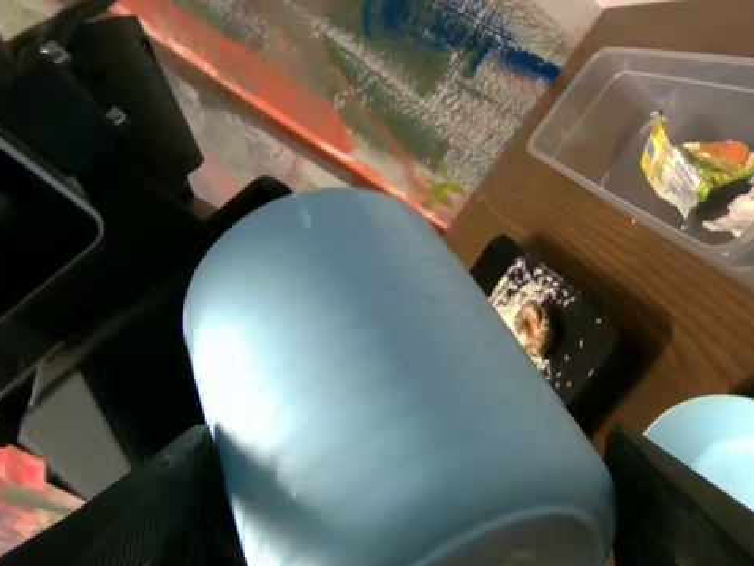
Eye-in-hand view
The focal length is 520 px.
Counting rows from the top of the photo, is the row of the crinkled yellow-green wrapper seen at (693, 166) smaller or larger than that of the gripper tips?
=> smaller
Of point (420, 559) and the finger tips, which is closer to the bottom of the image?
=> point (420, 559)
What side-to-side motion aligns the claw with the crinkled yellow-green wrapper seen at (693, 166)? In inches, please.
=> 9.0 to the right
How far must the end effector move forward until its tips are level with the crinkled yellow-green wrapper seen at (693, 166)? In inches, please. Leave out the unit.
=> 14.1
